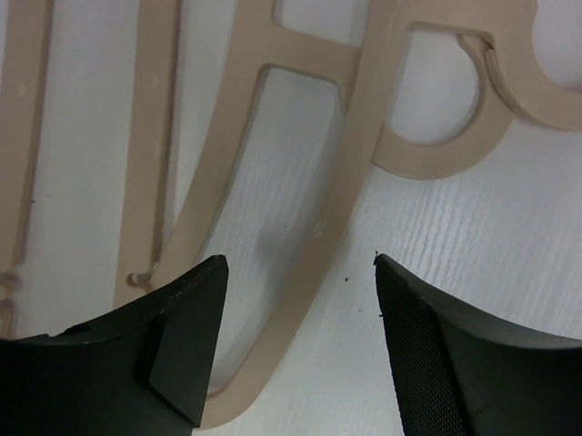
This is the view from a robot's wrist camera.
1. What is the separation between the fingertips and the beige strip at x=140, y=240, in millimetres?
Around 80 millimetres.
